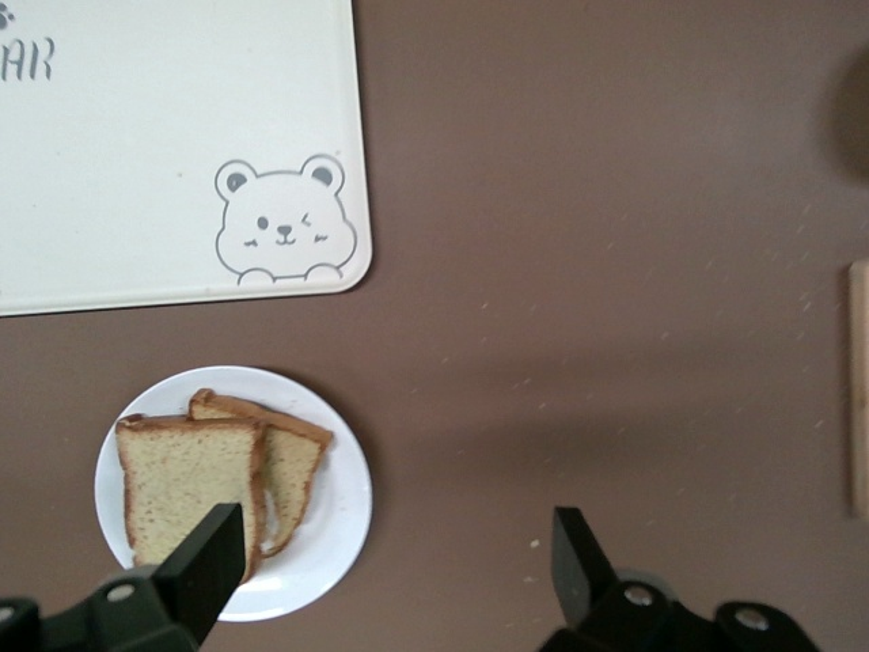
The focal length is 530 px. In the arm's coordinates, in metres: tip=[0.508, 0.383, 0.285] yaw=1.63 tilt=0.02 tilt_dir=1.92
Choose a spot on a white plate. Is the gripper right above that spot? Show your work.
White plate: at (321, 553)
Where the gripper would land: (415, 360)
Gap right in the image ≈ -0.084 m
Gap up in the image ≈ -0.165 m
Image right, in the arm's axes = (cos(yaw), sin(yaw)) = (cos(1.63), sin(1.63)) = (-0.059, 0.998)
Image up, in the arm's axes = (-sin(yaw), cos(yaw)) = (-0.998, -0.059)
Move = gap right × image right + gap up × image up = -0.084 × (-0.059, 0.998) + (-0.165) × (-0.998, -0.059) = (0.170, -0.074) m
Goal = tip + move = (0.508, 0.383) + (0.170, -0.074) = (0.678, 0.309) m
Distance to move = √(0.170² + (-0.074)²) = 0.185 m
Lined up (within 0.02 m)? 0.185 ≥ 0.02, so no
